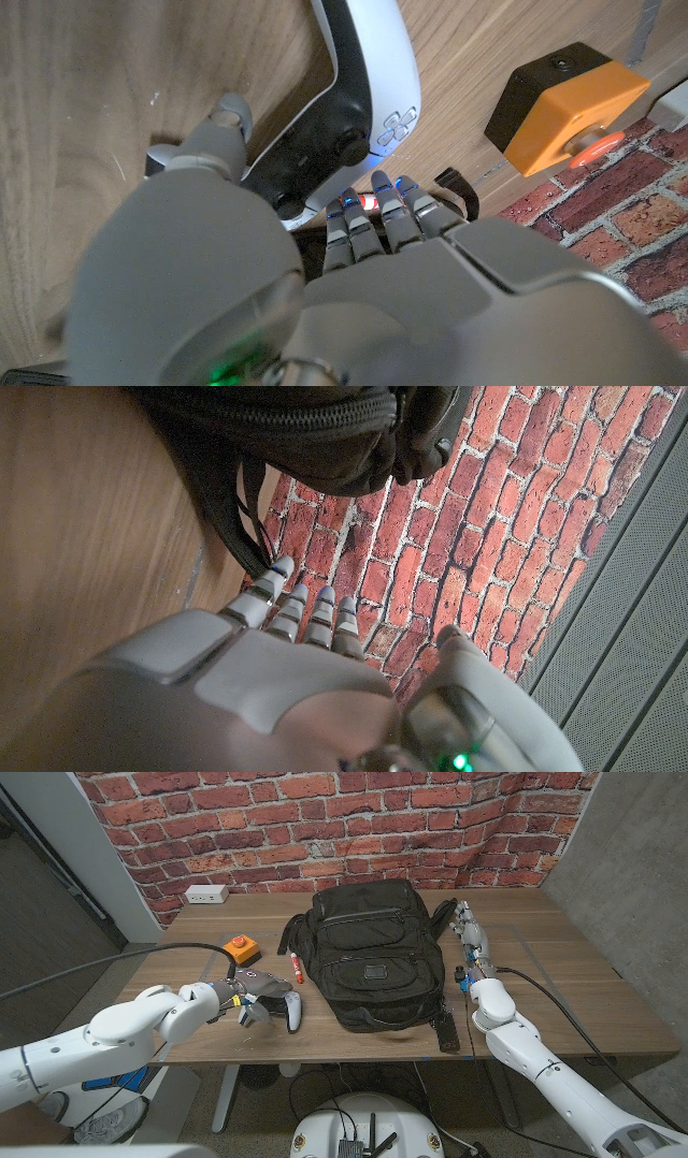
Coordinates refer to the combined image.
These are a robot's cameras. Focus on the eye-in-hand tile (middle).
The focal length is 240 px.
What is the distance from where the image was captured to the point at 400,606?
0.57 metres

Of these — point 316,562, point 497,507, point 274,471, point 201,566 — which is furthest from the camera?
point 497,507

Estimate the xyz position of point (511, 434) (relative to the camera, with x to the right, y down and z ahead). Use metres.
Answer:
(0.390, -0.336, 0.569)

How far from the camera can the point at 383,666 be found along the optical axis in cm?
64.0

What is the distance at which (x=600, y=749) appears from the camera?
1.05 meters

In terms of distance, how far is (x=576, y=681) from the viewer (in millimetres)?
1202

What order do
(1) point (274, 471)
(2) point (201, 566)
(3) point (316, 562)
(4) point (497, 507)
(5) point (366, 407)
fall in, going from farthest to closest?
(4) point (497, 507), (3) point (316, 562), (1) point (274, 471), (2) point (201, 566), (5) point (366, 407)

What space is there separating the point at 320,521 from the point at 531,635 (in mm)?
657

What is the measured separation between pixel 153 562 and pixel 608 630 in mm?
1731

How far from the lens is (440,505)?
1.889 ft

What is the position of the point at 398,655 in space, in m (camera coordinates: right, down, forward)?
(0.130, 0.166, 0.623)

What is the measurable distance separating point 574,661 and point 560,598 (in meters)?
0.87

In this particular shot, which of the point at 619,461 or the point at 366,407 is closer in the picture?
the point at 366,407

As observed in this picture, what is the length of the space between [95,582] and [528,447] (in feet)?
2.61

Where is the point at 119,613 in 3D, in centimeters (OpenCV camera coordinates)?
(-17.2, 1.9, 17.9)

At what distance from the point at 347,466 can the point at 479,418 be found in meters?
0.58

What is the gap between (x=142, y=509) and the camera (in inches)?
6.41

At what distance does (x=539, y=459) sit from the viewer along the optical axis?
58.9 cm

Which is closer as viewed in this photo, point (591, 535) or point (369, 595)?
point (369, 595)

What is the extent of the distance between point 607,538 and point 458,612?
1.27 metres

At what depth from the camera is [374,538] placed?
0.55 m

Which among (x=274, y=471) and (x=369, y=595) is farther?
(x=369, y=595)

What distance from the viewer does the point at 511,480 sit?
1.937 ft
